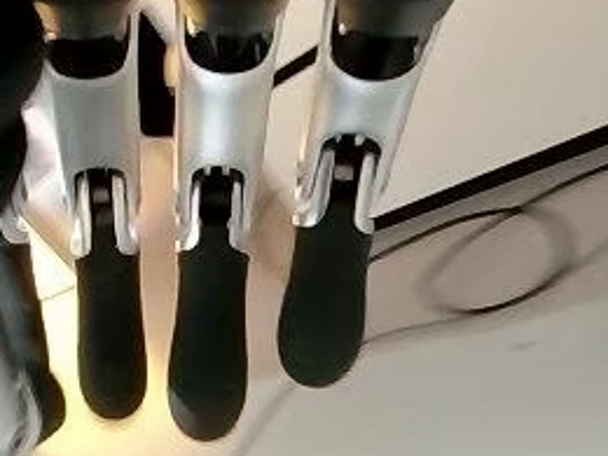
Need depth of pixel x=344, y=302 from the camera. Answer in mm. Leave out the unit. 145
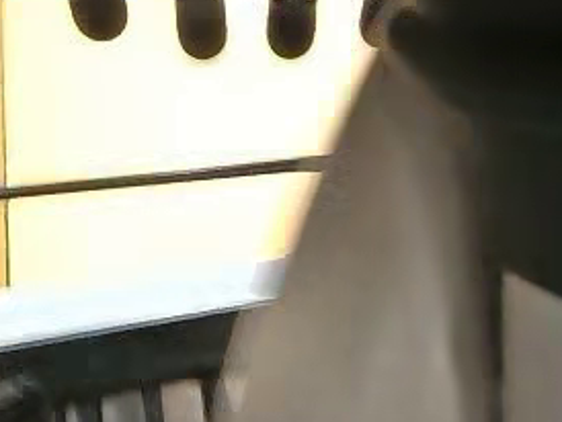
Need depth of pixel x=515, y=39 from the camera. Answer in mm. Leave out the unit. 67
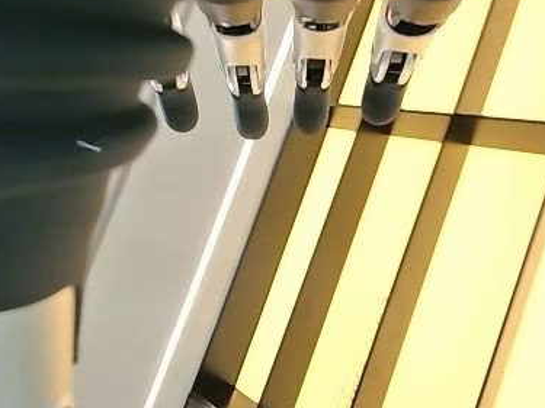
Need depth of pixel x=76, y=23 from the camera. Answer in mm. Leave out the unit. 58
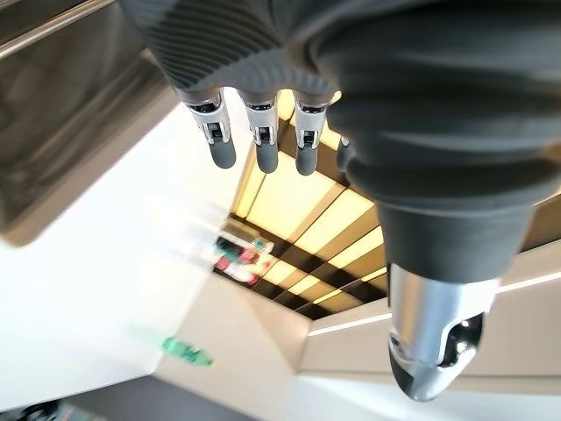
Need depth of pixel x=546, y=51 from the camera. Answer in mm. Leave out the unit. 44
